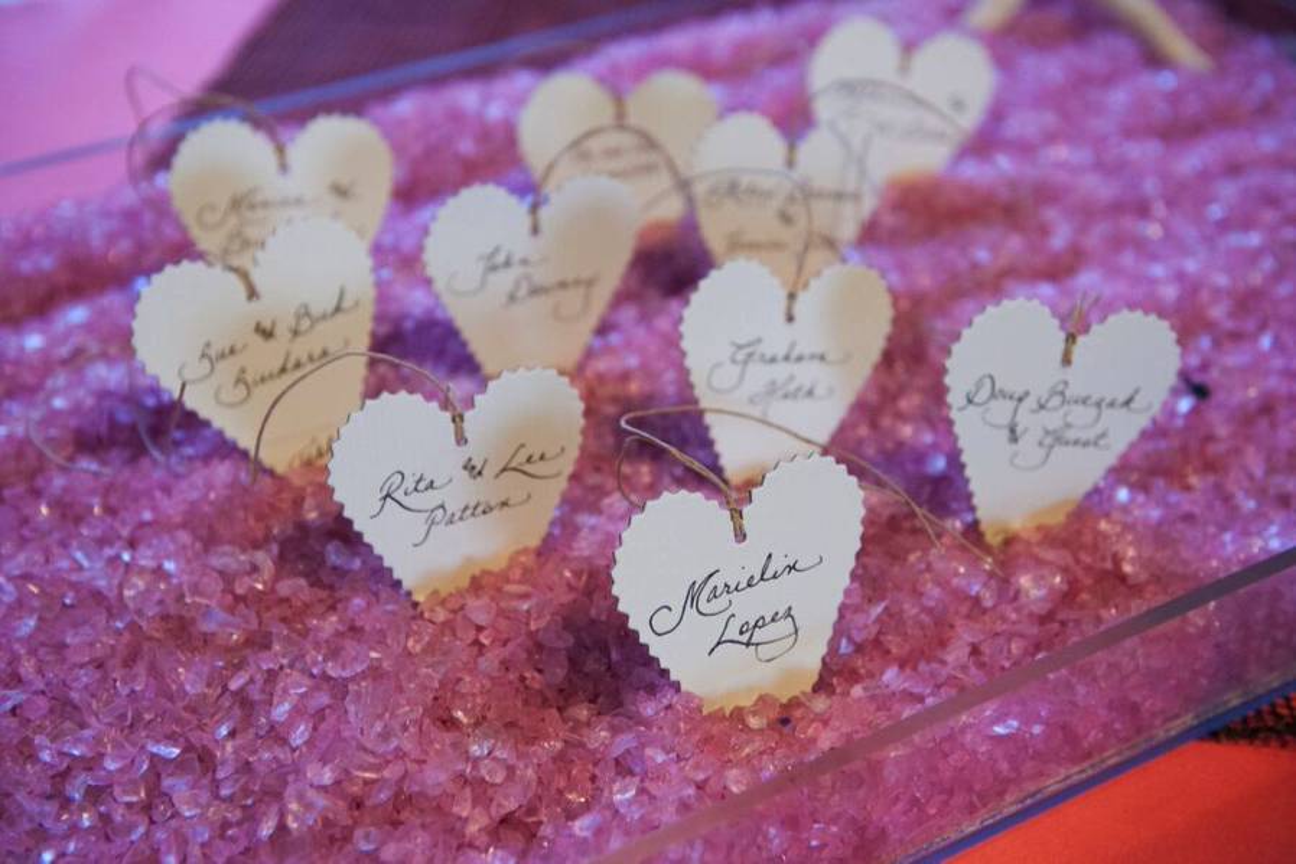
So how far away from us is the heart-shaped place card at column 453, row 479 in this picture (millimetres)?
417 millimetres.
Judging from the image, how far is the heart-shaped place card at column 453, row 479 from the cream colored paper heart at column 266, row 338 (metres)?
0.067 metres.
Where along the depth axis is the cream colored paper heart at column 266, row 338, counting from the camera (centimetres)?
45.3 centimetres.
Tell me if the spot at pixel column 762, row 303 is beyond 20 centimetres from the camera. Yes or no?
Yes.
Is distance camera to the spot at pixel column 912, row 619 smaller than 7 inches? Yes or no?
No.
